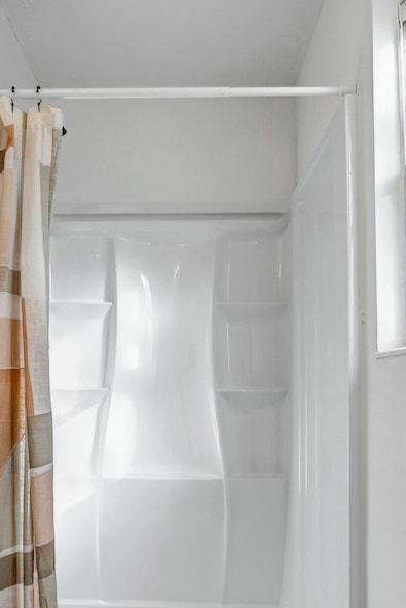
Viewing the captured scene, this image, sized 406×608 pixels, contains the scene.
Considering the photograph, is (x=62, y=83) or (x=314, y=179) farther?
(x=62, y=83)

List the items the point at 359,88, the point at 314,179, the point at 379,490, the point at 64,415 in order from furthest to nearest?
1. the point at 64,415
2. the point at 314,179
3. the point at 359,88
4. the point at 379,490

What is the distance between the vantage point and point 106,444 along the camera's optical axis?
287 cm

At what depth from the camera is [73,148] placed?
300 cm

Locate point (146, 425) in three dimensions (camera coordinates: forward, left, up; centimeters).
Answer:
(289, 25, -55)

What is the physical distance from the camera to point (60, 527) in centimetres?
279

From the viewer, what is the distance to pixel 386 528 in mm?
1515

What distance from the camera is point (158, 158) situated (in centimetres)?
300

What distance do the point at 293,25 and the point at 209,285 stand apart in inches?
42.5

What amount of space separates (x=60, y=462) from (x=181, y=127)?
1603 millimetres

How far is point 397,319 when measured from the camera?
1.63 meters

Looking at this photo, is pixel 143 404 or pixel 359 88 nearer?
pixel 359 88

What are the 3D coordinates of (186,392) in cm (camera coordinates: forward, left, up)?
(292, 7, -40)

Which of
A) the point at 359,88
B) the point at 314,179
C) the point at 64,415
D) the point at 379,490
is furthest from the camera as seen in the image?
the point at 64,415

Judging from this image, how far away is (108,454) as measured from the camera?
2861mm

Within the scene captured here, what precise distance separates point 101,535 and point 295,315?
4.23ft

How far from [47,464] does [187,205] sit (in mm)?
1560

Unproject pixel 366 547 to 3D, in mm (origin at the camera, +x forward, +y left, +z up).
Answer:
(1676, -431, -642)

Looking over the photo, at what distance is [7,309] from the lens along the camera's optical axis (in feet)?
5.62

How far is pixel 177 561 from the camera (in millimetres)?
2775

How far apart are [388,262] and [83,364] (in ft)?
5.48

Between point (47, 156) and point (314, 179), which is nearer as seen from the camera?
point (47, 156)

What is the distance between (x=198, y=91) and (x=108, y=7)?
2.61 ft
